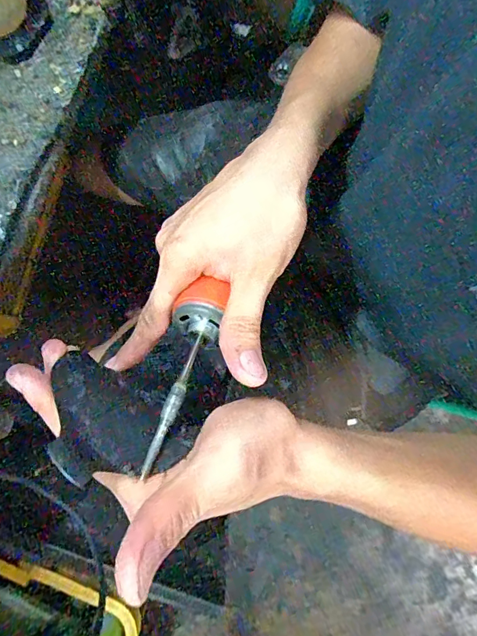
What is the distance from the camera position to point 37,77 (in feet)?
1.246

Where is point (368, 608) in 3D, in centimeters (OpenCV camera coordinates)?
(24.9, 55.5, 98.6)

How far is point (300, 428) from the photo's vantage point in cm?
24.7

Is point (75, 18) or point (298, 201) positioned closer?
point (298, 201)

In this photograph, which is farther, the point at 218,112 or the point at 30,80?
the point at 218,112

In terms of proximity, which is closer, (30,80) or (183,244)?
(183,244)

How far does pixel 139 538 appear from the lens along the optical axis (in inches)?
6.97

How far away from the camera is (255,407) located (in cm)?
23.1

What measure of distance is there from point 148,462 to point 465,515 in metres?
0.194

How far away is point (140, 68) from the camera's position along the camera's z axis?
44.2 centimetres

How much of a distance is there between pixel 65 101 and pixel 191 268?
0.949 feet

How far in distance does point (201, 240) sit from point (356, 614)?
3.275 feet

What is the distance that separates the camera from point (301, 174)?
0.244m

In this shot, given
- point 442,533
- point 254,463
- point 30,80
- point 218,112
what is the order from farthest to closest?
point 218,112, point 30,80, point 442,533, point 254,463

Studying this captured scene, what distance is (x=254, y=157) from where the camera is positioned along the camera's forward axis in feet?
0.811

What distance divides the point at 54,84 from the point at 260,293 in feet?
1.120

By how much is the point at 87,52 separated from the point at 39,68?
0.054 metres

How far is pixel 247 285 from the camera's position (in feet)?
0.767

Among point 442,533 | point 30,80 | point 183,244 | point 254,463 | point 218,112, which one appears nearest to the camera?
point 254,463

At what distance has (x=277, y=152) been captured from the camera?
0.244 m

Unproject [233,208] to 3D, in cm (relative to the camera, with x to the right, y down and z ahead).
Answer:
(-0.4, -6.7, 23.5)

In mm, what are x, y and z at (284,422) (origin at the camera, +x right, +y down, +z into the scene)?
(22, 50, 233)

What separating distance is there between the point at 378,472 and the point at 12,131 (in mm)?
427
